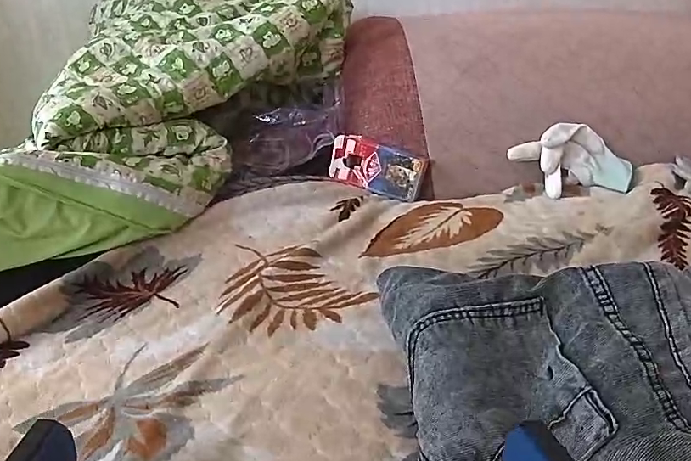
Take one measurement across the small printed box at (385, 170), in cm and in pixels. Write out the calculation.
True size ≈ 11.9 cm
Edges: (332, 153), (422, 183)
Size in the image = √((422 - 332)² + (183 - 153)²) = 95 px
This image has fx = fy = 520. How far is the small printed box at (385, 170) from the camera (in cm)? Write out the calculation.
Depth = focal length × true size / size in the image = 520 × 11.9 / 95 = 65.1 cm
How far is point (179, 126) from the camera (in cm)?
59.2
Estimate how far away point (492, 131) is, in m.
0.587
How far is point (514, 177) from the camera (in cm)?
59.3
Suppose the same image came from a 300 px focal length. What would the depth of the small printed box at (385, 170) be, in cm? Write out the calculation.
Depth = focal length × true size / size in the image = 300 × 11.9 / 95 = 37.6 cm
